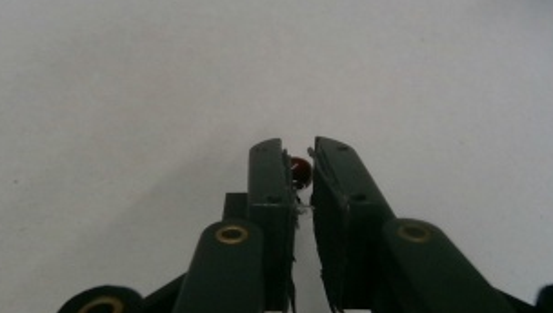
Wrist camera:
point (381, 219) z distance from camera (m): 0.07
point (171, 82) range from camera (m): 0.14
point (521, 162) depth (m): 0.14
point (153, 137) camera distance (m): 0.13
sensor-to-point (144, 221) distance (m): 0.12
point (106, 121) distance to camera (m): 0.13
